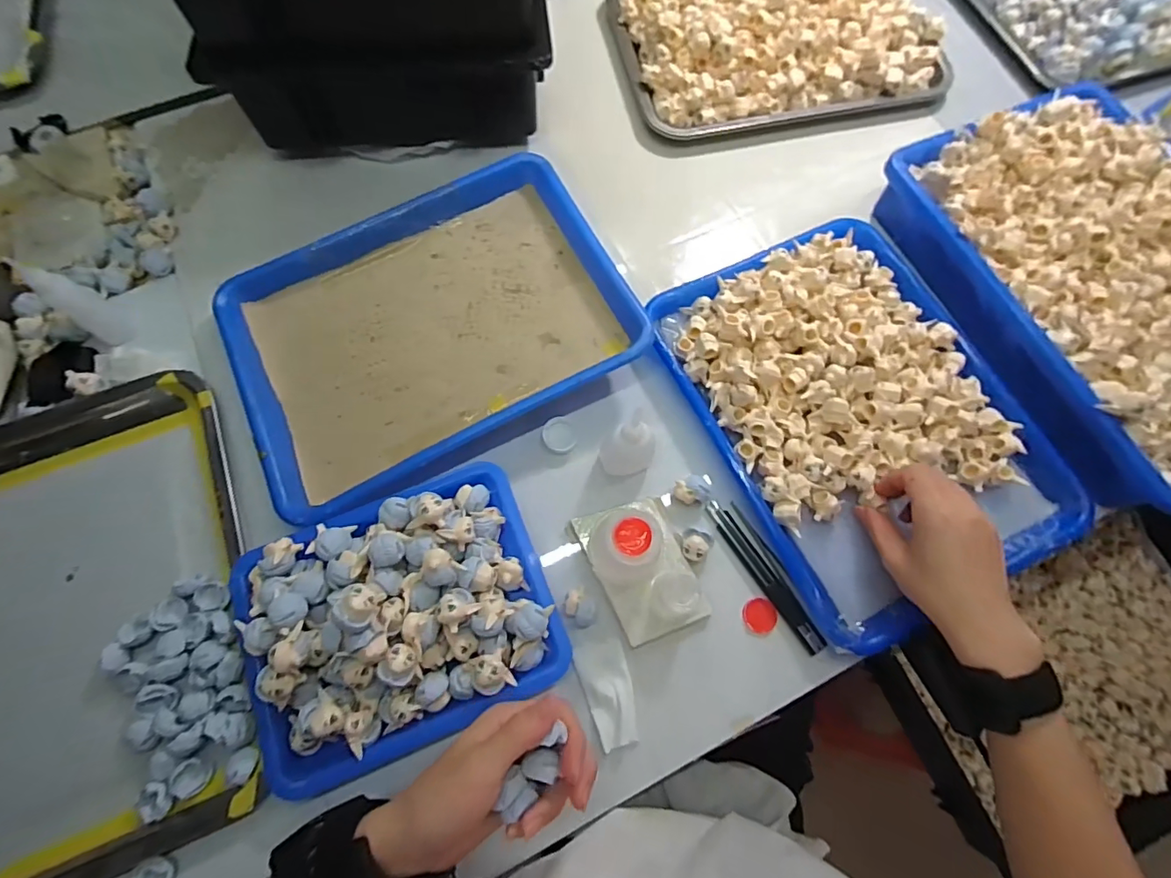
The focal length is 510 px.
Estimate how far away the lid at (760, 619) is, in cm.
39.5
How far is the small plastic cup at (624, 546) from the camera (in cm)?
37.4
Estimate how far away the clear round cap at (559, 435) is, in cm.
43.5
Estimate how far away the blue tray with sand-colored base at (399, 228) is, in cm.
45.2
